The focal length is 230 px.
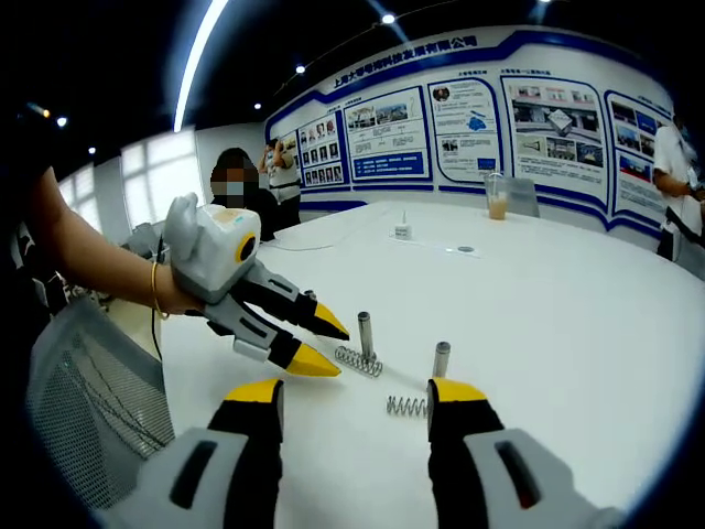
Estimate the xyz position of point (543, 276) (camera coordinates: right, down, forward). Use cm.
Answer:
(35.4, 0.7, 33.3)

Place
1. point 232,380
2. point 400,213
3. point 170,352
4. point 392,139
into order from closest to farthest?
1. point 232,380
2. point 170,352
3. point 400,213
4. point 392,139

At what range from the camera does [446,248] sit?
0.505 meters

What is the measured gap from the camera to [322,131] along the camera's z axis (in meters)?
2.981

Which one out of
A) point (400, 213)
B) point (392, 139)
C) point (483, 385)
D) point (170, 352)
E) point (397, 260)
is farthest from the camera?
point (392, 139)

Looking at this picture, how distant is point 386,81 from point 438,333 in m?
2.845

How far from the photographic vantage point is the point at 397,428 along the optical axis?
0.155m

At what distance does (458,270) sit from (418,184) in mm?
2228

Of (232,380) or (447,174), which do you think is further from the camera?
(447,174)

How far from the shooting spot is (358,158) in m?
2.754

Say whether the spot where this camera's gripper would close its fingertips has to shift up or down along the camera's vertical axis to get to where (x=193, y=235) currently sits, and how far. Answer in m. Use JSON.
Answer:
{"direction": "up", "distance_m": 0.088}

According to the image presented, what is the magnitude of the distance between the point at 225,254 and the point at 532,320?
1.147ft

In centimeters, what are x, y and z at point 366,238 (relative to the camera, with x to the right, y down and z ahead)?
(2.7, -9.4, 63.7)

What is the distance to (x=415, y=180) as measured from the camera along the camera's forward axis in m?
2.344

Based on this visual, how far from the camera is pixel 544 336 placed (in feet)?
0.678

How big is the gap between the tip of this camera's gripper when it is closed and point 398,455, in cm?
8.0

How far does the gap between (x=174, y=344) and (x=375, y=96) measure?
2948mm

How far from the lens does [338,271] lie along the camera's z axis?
451 mm

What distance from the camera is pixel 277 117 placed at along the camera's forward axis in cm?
360.9

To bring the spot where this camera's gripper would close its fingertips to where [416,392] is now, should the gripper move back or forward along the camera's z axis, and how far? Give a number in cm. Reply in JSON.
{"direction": "forward", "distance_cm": 6.0}

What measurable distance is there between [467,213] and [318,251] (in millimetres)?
652

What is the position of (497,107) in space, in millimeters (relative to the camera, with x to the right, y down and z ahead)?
(1242, -1455, 1366)

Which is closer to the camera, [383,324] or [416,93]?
[383,324]

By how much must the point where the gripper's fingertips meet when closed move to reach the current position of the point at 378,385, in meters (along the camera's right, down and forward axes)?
(0.017, 0.045, 0.075)

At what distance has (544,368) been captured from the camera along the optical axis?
0.548ft

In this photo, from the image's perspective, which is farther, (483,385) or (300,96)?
(300,96)

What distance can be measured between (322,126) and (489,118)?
237.1 cm
